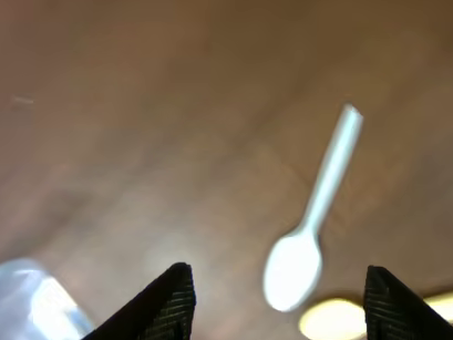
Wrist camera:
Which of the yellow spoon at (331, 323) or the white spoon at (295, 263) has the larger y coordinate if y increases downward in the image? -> the yellow spoon
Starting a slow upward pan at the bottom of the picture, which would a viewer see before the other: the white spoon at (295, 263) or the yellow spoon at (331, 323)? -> the yellow spoon
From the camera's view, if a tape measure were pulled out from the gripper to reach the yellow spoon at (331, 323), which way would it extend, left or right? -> right
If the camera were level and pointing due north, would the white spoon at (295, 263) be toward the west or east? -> east
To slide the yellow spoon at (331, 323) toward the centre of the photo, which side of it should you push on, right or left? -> right
